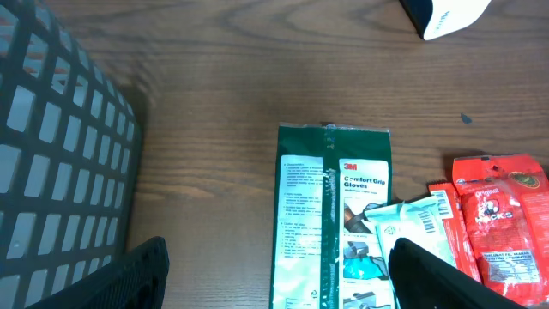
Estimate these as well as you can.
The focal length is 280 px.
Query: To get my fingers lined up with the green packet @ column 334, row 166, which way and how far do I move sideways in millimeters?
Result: Right: 70 mm
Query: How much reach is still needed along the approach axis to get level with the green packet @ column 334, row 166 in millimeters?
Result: 223 mm
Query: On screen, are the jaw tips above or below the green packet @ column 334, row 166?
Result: Below
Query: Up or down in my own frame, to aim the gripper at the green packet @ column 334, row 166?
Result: Down
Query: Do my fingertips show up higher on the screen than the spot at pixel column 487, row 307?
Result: Yes
